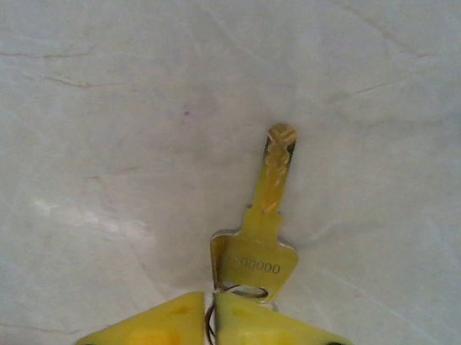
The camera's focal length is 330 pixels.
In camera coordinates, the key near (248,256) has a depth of 9.1 cm.
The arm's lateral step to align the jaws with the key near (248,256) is 1.1 cm to the right.
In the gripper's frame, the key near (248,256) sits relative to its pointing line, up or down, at 1.5 cm up.
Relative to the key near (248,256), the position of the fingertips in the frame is lower.
